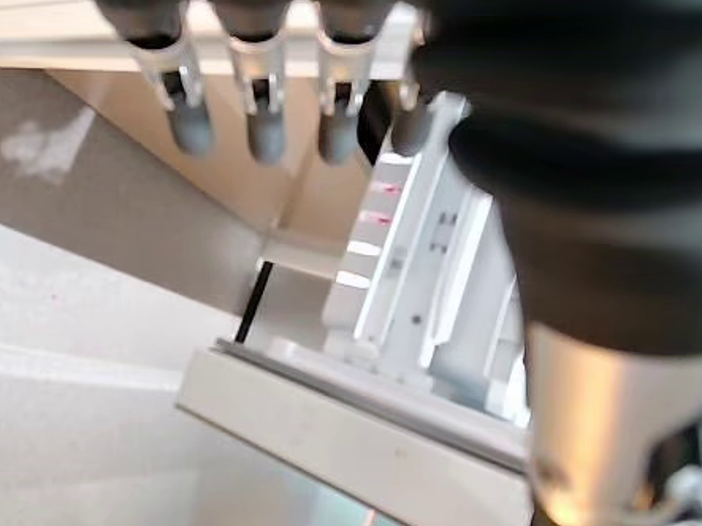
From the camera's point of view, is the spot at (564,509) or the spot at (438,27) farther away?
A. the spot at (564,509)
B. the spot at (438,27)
A. the spot at (564,509)
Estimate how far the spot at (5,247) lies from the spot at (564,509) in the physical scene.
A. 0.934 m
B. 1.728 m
A. 0.934 m
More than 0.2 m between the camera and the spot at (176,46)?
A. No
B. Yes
A. No
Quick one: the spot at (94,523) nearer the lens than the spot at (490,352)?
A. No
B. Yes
A. No
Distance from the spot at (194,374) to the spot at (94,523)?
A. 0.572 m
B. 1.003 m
B. 1.003 m
